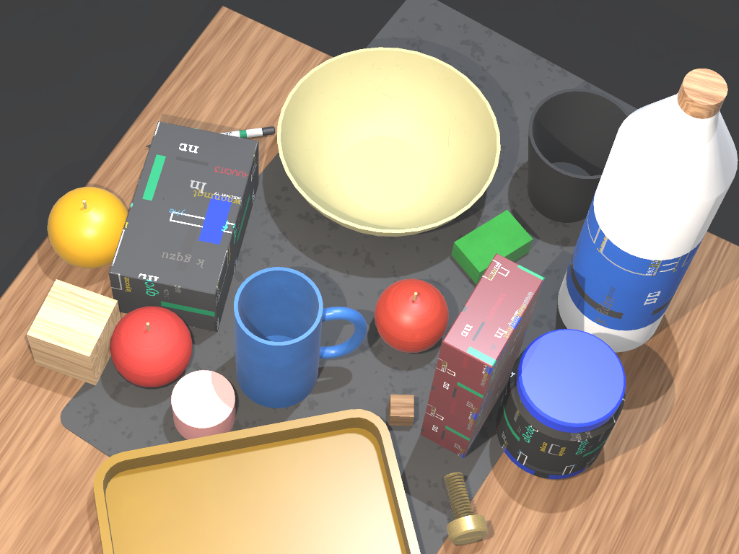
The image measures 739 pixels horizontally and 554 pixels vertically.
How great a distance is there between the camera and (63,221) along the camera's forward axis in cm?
119.0

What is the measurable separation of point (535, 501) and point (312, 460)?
0.178 metres

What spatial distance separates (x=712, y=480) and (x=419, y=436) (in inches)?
9.33

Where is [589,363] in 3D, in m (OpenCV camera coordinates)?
(0.165, 0.065, 1.105)

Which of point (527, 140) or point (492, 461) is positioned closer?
point (492, 461)

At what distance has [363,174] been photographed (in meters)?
1.294

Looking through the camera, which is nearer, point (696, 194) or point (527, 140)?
point (696, 194)

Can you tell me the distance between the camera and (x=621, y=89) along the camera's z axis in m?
2.134

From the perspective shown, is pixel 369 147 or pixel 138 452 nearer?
pixel 138 452

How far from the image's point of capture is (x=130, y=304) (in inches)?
47.23

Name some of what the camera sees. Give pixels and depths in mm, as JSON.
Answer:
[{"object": "block", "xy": [74, 332], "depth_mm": 1147}, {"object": "bowl", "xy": [388, 141], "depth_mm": 1312}]

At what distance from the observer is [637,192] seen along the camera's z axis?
1033 mm

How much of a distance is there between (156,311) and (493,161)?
311mm

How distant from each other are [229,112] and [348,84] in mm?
111

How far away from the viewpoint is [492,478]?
1.168m

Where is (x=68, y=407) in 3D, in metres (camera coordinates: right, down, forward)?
(-0.240, 0.104, 1.173)

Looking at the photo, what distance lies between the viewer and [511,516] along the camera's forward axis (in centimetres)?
115.3

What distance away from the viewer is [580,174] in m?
1.308
